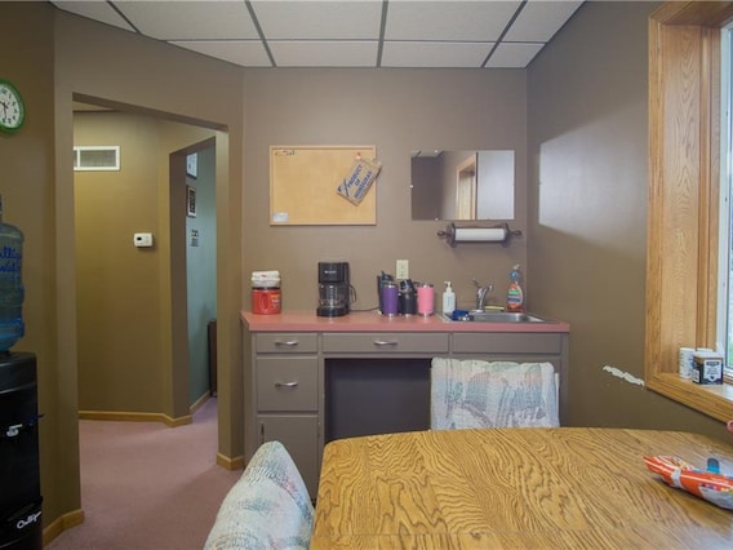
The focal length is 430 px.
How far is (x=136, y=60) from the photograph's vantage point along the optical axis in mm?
2289

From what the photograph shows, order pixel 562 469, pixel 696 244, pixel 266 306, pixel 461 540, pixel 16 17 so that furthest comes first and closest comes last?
pixel 266 306
pixel 16 17
pixel 696 244
pixel 562 469
pixel 461 540

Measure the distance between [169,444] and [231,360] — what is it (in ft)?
3.06

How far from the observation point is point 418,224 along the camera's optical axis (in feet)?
9.00

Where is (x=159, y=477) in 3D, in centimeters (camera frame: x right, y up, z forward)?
(-126, -123, 257)

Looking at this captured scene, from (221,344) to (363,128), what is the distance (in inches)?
64.6

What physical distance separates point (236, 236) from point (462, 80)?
1744mm

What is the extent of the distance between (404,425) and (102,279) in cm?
263

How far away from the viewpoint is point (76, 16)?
6.87 feet

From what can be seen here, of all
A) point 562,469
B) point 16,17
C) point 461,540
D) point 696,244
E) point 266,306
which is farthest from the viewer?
point 266,306

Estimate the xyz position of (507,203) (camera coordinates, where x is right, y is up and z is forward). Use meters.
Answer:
(0.91, 0.46, 2.75)

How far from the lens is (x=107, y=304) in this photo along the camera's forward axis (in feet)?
11.1

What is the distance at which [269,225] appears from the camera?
2733 mm

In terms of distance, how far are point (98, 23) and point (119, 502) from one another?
8.29 feet

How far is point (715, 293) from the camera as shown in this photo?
1.50 metres

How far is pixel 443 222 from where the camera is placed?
2.74 metres

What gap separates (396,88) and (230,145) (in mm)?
1107

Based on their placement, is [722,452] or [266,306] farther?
[266,306]

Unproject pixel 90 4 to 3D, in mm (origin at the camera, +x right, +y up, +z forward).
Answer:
(-1310, 1285, 2005)

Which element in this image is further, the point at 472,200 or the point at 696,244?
the point at 472,200

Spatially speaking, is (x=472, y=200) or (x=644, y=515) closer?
(x=644, y=515)

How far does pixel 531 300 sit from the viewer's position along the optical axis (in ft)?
8.80

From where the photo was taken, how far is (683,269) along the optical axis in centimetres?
151
